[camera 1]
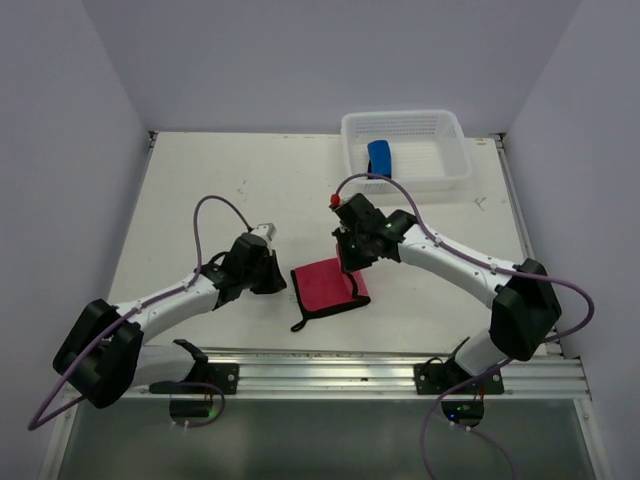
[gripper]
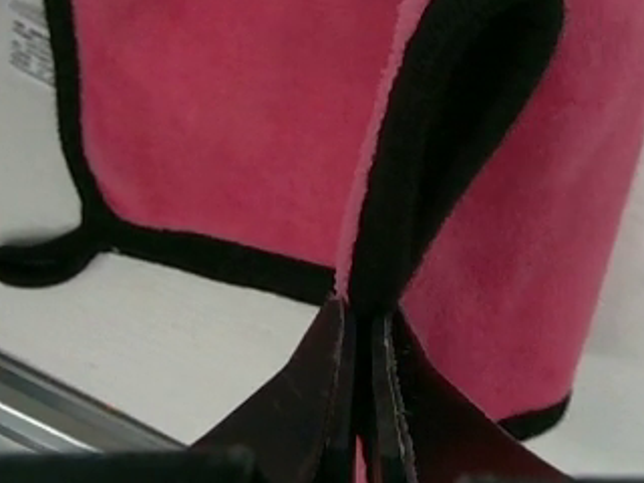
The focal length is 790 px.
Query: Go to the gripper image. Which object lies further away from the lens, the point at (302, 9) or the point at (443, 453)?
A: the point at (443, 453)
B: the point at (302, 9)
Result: B
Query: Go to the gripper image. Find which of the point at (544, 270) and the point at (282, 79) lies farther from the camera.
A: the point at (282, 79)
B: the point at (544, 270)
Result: A
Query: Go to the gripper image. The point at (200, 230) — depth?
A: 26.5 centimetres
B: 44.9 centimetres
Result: A
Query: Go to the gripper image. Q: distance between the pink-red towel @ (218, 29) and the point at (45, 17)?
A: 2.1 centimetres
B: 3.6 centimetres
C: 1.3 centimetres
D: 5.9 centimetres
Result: D
